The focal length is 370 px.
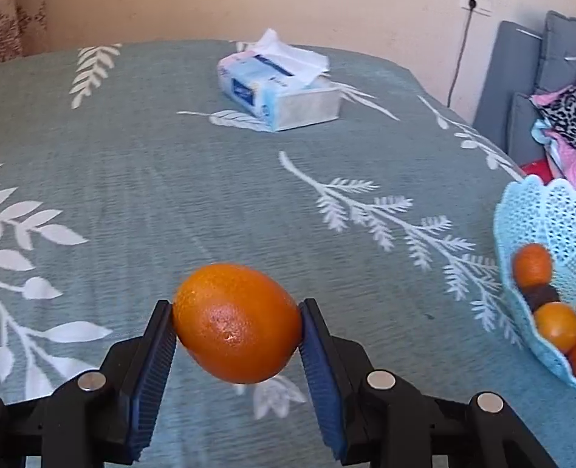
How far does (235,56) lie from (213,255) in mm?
286

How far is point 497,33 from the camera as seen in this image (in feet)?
4.148

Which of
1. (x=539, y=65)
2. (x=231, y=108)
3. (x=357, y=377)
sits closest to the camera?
(x=357, y=377)

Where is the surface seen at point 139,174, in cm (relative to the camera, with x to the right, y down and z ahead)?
(-12.5, -5.0, 29.6)

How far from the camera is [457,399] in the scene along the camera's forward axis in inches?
7.59

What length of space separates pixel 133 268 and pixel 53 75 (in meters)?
0.369

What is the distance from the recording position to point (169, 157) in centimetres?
31.8

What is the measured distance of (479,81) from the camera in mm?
1406

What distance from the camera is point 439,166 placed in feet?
1.262

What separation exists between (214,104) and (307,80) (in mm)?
113

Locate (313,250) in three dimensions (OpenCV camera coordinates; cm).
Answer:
(1.8, 1.2, 26.8)

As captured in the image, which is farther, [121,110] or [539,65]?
[539,65]

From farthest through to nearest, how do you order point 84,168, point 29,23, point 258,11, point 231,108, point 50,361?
1. point 258,11
2. point 29,23
3. point 231,108
4. point 84,168
5. point 50,361

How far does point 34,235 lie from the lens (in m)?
0.229

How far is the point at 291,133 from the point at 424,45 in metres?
1.176

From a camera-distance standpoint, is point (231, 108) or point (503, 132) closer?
point (231, 108)

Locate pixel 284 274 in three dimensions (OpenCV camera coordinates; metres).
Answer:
(-0.002, 0.027, 0.247)

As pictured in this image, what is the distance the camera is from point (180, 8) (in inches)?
36.70

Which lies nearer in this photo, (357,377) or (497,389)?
(357,377)

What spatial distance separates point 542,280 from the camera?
0.239 metres

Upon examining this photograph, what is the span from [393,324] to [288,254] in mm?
87

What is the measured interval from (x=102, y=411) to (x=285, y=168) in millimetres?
287

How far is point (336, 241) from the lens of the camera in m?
0.277
